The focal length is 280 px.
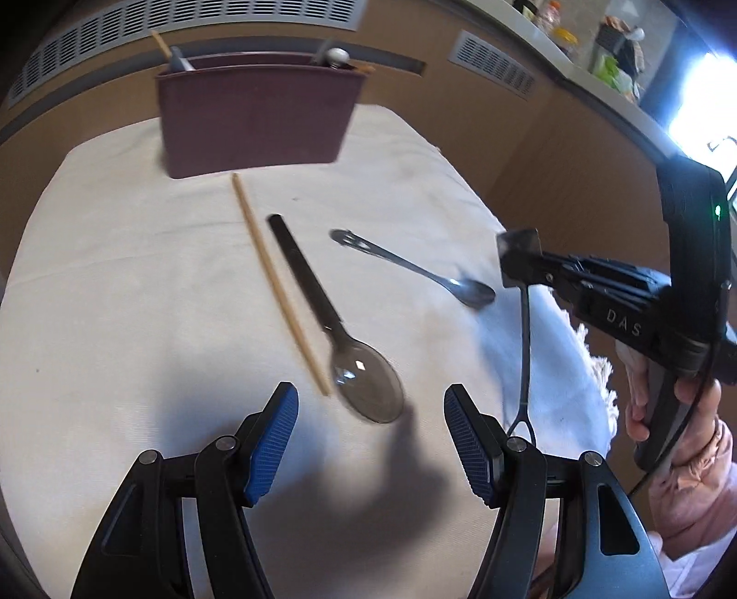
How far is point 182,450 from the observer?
0.105 meters

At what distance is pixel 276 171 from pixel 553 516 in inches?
14.51

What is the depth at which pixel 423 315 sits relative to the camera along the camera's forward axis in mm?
191

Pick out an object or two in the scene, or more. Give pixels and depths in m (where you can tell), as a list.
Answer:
- cloth (115,300)
- wooden stick (277,281): 0.171 m
- dark spoon (332,323): 0.166 m
- steel spoon (410,267): 0.211 m

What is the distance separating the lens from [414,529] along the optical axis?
4.51 inches

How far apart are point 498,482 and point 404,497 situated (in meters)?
0.080

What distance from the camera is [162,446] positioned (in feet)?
0.333

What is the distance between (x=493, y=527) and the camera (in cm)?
12.2

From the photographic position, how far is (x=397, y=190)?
0.264 metres

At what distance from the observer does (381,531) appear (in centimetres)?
11.1

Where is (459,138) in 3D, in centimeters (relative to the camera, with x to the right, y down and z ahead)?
(21.2, -40.5, 55.1)

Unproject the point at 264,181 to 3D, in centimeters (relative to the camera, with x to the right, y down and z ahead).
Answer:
(-9.3, -11.6, 22.1)

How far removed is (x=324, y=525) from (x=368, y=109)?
510 mm

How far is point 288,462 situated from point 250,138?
9.74 inches

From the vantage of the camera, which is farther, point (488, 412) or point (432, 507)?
point (488, 412)

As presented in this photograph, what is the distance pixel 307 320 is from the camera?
0.537 ft

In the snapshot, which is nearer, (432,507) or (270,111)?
(432,507)

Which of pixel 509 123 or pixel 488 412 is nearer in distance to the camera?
pixel 488 412
